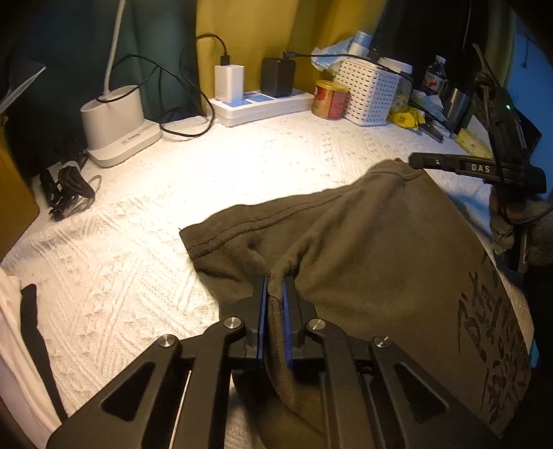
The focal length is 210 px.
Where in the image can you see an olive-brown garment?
[363,249]

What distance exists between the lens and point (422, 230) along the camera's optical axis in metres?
0.162

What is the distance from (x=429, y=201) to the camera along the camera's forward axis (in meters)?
0.184

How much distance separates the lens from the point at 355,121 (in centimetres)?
31.8

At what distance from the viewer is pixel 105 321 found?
93mm

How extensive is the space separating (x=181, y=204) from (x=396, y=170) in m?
0.217

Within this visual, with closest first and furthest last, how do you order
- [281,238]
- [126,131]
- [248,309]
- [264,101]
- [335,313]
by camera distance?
[248,309]
[335,313]
[281,238]
[126,131]
[264,101]

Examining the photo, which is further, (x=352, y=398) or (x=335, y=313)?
(x=335, y=313)

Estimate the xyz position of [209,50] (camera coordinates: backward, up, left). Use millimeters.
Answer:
(-207, 247, 91)

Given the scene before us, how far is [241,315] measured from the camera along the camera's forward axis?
0.085m

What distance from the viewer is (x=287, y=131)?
267 mm

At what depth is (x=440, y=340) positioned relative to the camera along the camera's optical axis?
98 millimetres

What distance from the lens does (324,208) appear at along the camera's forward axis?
0.165 meters

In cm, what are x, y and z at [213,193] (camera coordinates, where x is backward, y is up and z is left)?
(-17.5, 3.0, 5.2)

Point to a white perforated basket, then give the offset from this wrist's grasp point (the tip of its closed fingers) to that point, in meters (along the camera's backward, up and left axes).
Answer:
(370, 92), offset (-0.138, 0.257, -0.156)

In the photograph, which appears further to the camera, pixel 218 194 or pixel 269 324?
pixel 218 194

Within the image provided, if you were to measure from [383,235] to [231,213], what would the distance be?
11.8cm

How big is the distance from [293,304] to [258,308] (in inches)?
0.62

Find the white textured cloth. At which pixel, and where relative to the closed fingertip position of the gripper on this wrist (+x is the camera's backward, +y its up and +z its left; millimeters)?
[138, 276], offset (12, 2, 91)

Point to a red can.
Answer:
(330, 100)

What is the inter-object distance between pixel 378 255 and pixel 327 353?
0.101 meters
